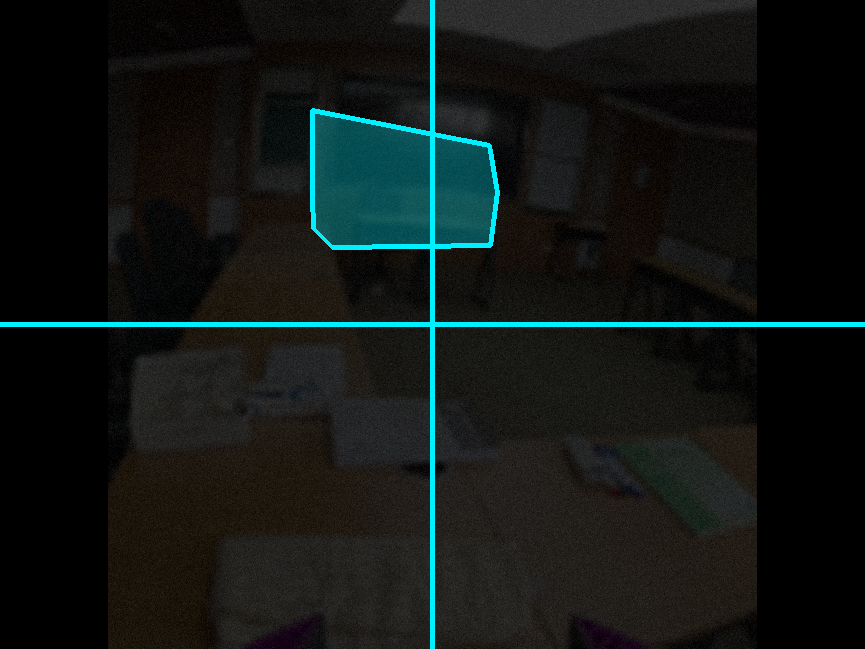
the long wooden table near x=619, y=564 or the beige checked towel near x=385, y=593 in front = The beige checked towel.
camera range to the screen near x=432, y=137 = 5.83 m.
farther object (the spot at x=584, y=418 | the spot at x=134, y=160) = The spot at x=134, y=160.
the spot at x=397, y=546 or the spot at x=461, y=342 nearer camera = The spot at x=397, y=546.
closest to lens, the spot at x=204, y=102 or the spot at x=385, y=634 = The spot at x=385, y=634.
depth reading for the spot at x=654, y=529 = 0.70 m.
